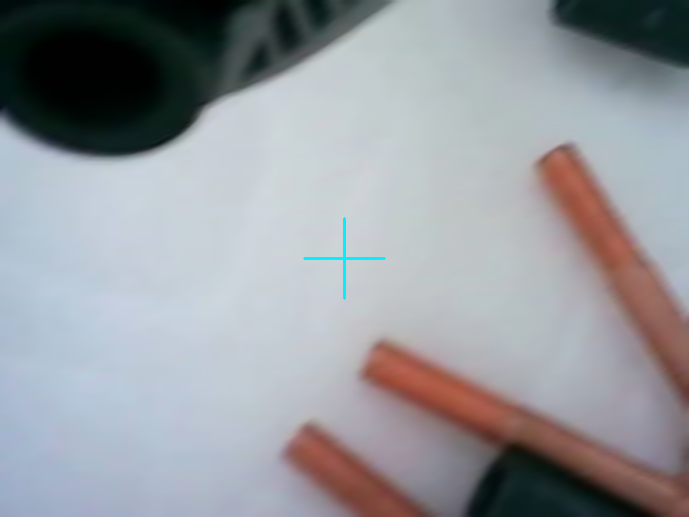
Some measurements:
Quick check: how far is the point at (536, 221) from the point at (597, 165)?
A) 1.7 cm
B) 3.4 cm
B
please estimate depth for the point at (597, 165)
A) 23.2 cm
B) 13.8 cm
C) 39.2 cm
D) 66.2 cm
A
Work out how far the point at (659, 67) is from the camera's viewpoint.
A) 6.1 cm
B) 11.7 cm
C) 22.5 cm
C
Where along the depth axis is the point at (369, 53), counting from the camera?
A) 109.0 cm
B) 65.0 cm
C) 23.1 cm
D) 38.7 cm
C
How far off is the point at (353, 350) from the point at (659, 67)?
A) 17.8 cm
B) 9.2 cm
A
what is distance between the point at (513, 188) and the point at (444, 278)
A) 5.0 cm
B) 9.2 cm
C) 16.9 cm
A
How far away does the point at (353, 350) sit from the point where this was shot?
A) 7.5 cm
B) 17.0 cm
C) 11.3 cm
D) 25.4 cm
D
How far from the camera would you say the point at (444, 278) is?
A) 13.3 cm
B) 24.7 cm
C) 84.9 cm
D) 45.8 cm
B
